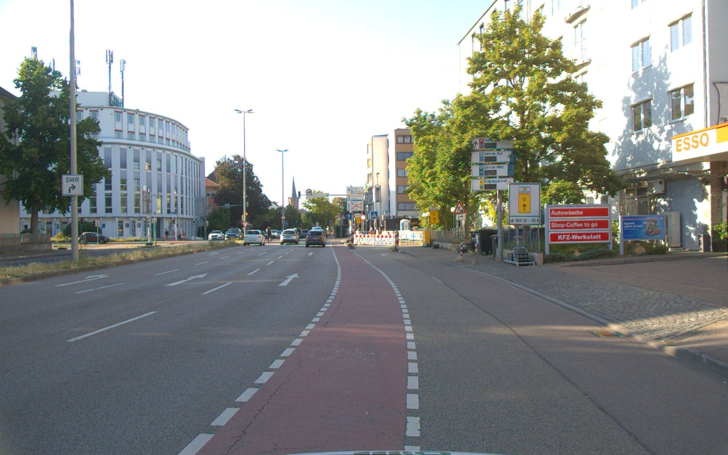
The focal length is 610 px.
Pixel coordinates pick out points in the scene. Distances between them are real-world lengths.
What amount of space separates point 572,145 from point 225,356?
21135mm

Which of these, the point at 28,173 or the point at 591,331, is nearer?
the point at 591,331

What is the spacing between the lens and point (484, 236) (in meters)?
32.6

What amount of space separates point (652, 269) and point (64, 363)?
1735cm

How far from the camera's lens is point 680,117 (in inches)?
1018

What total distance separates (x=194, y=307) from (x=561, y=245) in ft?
62.4

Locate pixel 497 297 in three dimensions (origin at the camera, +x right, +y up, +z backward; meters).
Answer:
(2.91, -1.60, -13.98)

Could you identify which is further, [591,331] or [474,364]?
[591,331]

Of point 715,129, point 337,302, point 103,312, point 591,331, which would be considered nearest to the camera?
point 591,331

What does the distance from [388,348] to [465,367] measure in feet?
4.70

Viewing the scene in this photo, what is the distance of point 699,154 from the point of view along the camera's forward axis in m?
22.3

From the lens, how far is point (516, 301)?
43.5ft

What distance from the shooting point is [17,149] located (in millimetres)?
48599

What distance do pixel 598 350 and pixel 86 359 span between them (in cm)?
638

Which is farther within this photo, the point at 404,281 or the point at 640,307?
the point at 404,281

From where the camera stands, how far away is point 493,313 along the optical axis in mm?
11453

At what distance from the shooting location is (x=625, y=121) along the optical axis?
1186 inches

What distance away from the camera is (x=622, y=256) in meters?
23.3

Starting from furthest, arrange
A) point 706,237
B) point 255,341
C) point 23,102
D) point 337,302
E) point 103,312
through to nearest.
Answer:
point 23,102
point 706,237
point 337,302
point 103,312
point 255,341

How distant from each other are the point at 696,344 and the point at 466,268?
15.7 m

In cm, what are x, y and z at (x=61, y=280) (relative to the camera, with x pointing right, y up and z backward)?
(-937, -164, -1865)

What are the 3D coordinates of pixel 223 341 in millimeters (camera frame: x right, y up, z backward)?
(-2034, -1562, -8528)

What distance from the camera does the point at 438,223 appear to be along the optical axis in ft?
180
